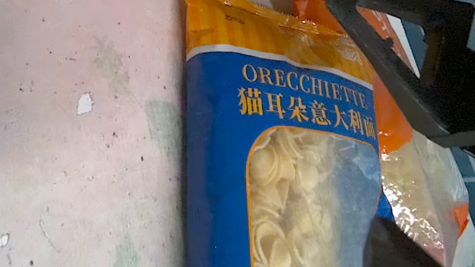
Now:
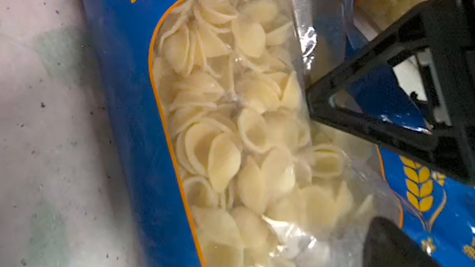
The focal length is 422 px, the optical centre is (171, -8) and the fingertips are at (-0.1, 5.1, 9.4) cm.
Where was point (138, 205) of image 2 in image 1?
out of view
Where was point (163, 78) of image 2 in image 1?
[251, 179]
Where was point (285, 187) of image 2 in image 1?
out of view
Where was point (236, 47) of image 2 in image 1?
[298, 176]
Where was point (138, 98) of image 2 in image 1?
[230, 186]
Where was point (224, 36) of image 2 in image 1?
[295, 166]
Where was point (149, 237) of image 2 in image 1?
out of view
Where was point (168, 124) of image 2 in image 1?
[249, 216]
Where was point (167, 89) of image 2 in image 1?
[252, 189]
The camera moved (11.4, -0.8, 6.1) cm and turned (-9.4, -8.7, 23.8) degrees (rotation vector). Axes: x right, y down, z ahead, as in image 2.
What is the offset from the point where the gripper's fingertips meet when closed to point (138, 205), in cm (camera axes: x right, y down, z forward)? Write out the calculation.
Same point in image 1: out of view, so can't triangulate
Estimated depth ≈ 17.7 cm
Right of the camera ≈ -1.3 cm
Down from the camera ≈ 8.3 cm
Offset = (right, down, depth) − fingertips = (-1.3, 8.3, 17.7) − (-0.1, 5.1, 9.4) = (-1.2, 3.2, 8.3) cm
Is that point where the fingertips would close? no
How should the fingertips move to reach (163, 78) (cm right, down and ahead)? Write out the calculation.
Same point in image 1: (251, 179)
Lens distortion: small
Corrected for the turn = (251, 179) rotated by (9.4, 8.7, -23.8) degrees = (368, 50)
Parallax in x = 368 − 163 = 205 px
Pixels from centre = 368 − 171 = 197 px
Depth = (focal length × move right − pixels from centre × move ahead) / parallax = (422 × 11.4 − 197 × 6.1) / 205 = (4810.8 − 1201.7) / 205 = 3609.1 / 205 = 17.6 cm
Right of the camera ≈ -0.3 cm
Down from the camera ≈ 3.3 cm
Offset = (right, down, depth) − fingertips = (-0.3, 3.3, 17.6) − (-0.1, 5.1, 9.4) = (-0.2, -1.8, 8.2) cm
Is that point where the fingertips would close? no
